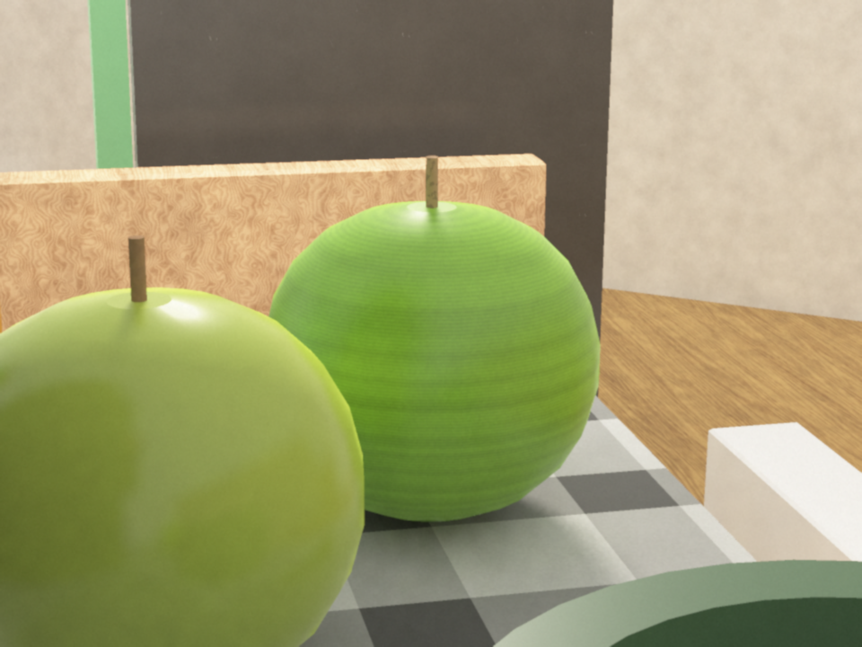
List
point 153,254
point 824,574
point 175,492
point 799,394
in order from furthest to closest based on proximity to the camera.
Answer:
point 799,394 > point 153,254 > point 175,492 > point 824,574

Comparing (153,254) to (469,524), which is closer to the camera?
(469,524)

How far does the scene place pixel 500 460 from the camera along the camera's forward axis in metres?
0.306

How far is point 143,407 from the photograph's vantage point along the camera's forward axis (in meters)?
0.230

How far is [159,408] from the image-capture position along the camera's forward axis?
0.231m

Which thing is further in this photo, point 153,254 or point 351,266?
point 153,254

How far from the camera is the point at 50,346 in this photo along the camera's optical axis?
0.240m

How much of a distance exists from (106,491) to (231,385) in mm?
24

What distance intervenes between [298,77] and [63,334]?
1459mm

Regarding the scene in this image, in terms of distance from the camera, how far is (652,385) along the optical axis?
128.29 inches

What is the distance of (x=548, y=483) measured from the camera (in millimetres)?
352

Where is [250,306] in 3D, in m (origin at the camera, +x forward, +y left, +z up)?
(1.575, 0.177, 0.016)

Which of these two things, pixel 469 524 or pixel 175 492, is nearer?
pixel 175 492

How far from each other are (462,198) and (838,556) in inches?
21.46

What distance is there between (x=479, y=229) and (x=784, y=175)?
349.7cm

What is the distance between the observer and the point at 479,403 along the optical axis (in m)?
0.299

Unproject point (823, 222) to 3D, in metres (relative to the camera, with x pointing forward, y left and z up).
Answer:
(3.687, -0.904, 0.232)

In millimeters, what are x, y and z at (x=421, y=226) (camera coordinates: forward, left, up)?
(312, 2, 19)

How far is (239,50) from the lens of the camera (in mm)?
1653

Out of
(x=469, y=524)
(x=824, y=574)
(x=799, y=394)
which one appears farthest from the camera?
(x=799, y=394)

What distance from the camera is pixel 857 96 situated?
140.99 inches

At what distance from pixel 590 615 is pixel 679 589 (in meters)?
0.014

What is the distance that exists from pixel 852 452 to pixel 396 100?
1517mm
